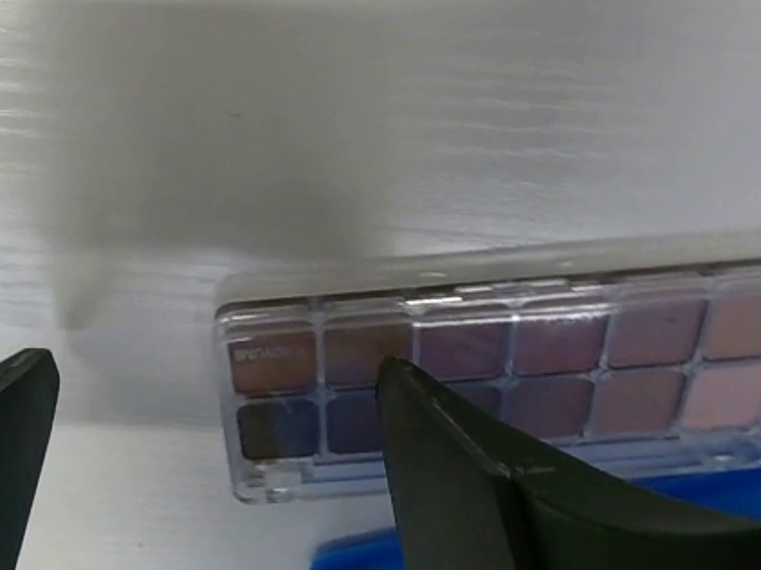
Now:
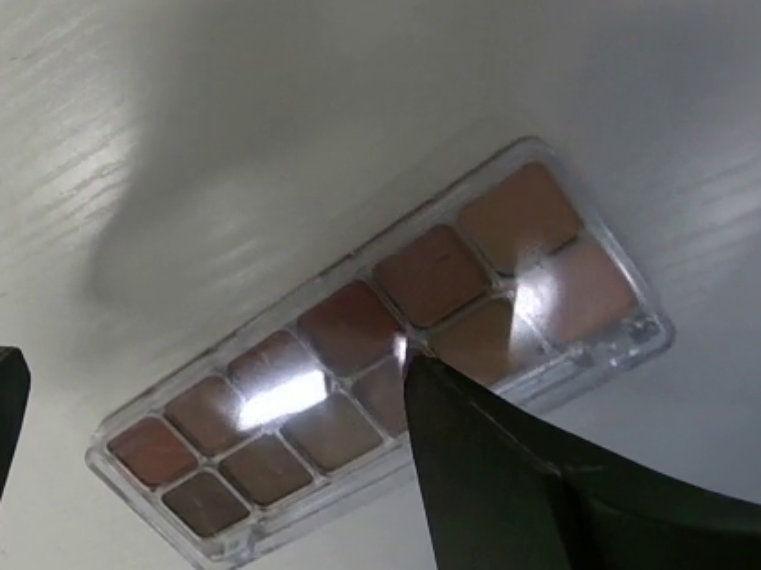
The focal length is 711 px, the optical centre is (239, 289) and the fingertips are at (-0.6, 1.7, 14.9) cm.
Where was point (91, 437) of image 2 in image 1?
[220, 306]
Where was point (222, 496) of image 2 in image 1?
[301, 430]
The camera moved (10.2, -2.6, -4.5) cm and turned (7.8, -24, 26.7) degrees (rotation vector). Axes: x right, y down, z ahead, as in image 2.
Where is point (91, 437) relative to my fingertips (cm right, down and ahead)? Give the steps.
Match in image 1: (220, 306)
Lens distortion: small
Without the rotation = (220, 306) rotated by (-7.8, 24, -26.7) degrees = (559, 341)
Parallax in x = 559 - 91 = 468 px
Pixels from centre = 559 - 239 = 320 px
Depth = (focal length × move right - pixels from centre × move ahead) / parallax = (711 × 10.2 - 320 × (-4.5)) / 468 = (7252.2 - (-1440)) / 468 = 8692.2 / 468 = 18.6 cm
Right of the camera = (x - centre x) × depth / focal length = (91 - 239) × 18.6 / 711 = -3.9 cm
Down from the camera = (y - centre y) × depth / focal length = (437 - 289) × 18.6 / 711 = 3.9 cm
From the fingertips = (right, down, depth) - fingertips = (-3.9, 3.9, 18.6) - (-0.6, 1.7, 14.9) = (-3.3, 2.2, 3.7) cm
Between the fingers? no
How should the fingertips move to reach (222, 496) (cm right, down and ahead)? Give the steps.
Match in image 1: (301, 430)
Lens distortion: small
Without the rotation = (301, 430) rotated by (-7.8, 24, -26.7) degrees = (729, 433)
Parallax in x = 729 - 222 = 507 px
Pixels from centre = 729 - 239 = 490 px
Depth = (focal length × move right - pixels from centre × move ahead) / parallax = (711 × 10.2 - 490 × (-4.5)) / 507 = (7252.2 - (-2205)) / 507 = 9457.2 / 507 = 18.7 cm
Right of the camera = (x - centre x) × depth / focal length = (222 - 239) × 18.7 / 711 = -0.4 cm
Down from the camera = (y - centre y) × depth / focal length = (496 - 289) × 18.7 / 711 = 5.4 cm
From the fingertips = (right, down, depth) - fingertips = (-0.4, 5.4, 18.7) - (-0.6, 1.7, 14.9) = (0.2, 3.7, 3.8) cm
Between the fingers? no
